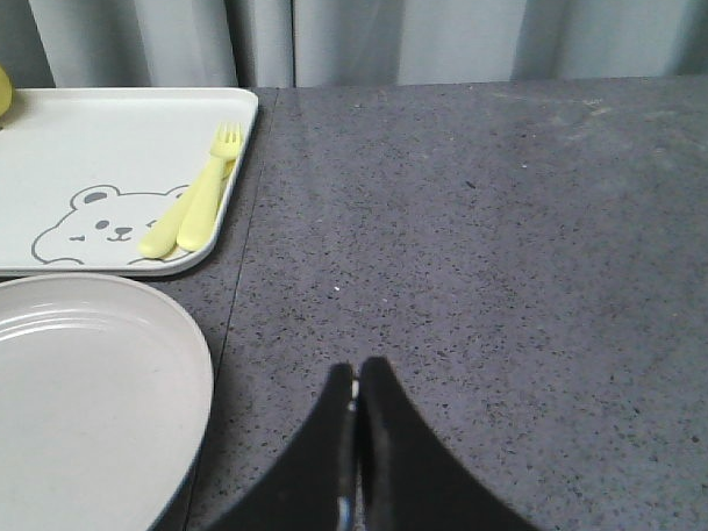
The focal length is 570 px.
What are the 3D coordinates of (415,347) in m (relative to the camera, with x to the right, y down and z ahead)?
(0.035, 0.047, 0.328)

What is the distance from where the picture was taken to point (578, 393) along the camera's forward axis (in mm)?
303

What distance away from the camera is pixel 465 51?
590 millimetres

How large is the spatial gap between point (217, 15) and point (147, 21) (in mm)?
72

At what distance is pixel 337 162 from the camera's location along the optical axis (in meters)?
0.48

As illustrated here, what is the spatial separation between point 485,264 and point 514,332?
0.06 meters

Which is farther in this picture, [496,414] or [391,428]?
[496,414]

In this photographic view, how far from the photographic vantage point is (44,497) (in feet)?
0.87

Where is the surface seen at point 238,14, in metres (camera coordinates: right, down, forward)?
(-0.114, -0.250, 0.566)

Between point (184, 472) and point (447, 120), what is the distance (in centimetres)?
39.9

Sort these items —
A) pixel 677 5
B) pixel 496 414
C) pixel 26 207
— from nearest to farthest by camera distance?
pixel 496 414
pixel 26 207
pixel 677 5

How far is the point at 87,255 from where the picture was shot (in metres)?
0.40

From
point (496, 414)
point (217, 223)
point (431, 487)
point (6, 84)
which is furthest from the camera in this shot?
point (6, 84)

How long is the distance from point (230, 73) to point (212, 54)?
0.03m

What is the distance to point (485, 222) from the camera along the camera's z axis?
416mm

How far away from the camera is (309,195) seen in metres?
0.45

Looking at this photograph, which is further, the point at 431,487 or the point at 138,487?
the point at 138,487

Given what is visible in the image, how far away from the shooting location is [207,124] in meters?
0.53

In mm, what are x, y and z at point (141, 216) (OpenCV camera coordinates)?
(-158, -36, 427)

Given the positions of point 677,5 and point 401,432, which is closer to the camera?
point 401,432

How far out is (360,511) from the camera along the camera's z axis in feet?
0.30

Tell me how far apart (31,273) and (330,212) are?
204 mm

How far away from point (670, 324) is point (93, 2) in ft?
1.89
